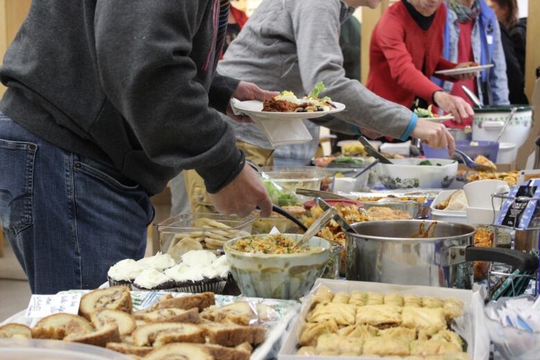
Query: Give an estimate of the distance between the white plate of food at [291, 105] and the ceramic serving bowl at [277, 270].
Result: Around 80 centimeters.
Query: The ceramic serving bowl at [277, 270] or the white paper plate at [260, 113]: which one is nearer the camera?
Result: The ceramic serving bowl.
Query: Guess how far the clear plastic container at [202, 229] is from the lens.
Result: Around 204 centimeters.
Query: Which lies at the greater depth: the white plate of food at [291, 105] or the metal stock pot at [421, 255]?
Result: The white plate of food.
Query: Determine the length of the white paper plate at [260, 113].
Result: Around 25 centimeters.
